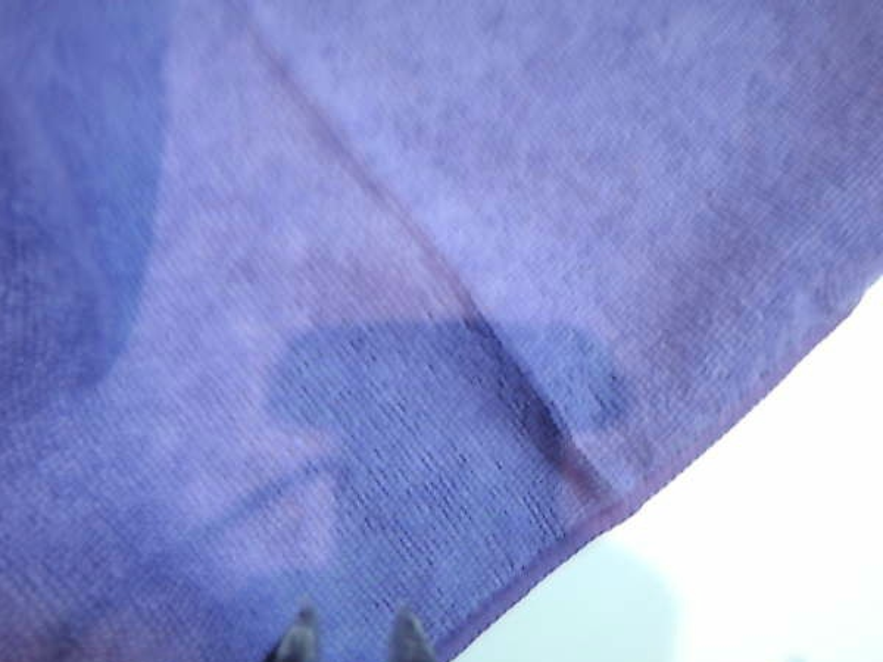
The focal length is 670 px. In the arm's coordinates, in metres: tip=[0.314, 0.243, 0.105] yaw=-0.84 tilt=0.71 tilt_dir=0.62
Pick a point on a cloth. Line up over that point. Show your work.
Cloth: at (348, 302)
Where the gripper would land: (358, 544)
Offset right in the picture ~ -0.005 m
Offset up in the picture ~ 0.061 m
Picture right, in the arm's axes = (cos(yaw), sin(yaw)) = (cos(-0.84), sin(-0.84)) = (0.667, -0.745)
Picture up, in the arm's axes = (-sin(yaw), cos(yaw)) = (0.745, 0.667)
Move = offset right * picture right + offset up * picture up = -0.005 * (0.667, -0.745) + 0.061 * (0.745, 0.667) = (0.042, 0.044) m
New position = tip + move = (0.314, 0.243) + (0.042, 0.044) = (0.356, 0.287) m
Length of the move = sqrt(0.042**2 + 0.044**2) = 0.061 m
Lined up already (within 0.02 m)? 0.061 >= 0.02, so no
